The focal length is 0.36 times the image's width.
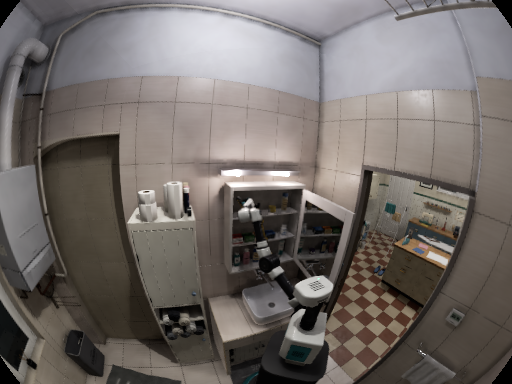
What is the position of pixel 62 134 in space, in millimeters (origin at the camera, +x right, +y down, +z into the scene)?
(-1334, -396, 704)

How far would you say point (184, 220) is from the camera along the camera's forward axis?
0.962 metres

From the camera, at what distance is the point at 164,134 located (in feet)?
3.432

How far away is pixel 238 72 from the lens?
113.3 centimetres

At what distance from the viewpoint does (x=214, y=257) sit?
1.400 metres

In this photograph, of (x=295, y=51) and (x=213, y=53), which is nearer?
(x=213, y=53)

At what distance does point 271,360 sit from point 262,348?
1081 mm

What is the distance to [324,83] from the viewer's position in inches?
54.47

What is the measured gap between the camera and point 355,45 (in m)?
0.977

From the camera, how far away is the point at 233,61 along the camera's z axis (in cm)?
109.4

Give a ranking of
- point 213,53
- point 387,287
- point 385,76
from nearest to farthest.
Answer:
point 385,76
point 213,53
point 387,287

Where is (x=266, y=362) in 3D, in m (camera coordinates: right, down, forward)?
(0.054, 0.883, 0.656)

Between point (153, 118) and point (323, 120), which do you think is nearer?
point (153, 118)

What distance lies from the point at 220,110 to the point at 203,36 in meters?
0.618

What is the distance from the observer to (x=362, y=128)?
110.2 cm

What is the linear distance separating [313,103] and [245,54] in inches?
28.31

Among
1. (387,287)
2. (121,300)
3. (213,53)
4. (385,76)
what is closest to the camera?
(385,76)

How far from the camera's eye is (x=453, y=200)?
267.7 cm

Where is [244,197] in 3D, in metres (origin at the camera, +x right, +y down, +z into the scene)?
(-0.087, 0.041, 1.377)

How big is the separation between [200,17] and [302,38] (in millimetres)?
926

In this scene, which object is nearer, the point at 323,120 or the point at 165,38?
the point at 165,38

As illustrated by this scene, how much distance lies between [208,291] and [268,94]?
1739mm

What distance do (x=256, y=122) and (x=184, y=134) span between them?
0.523m
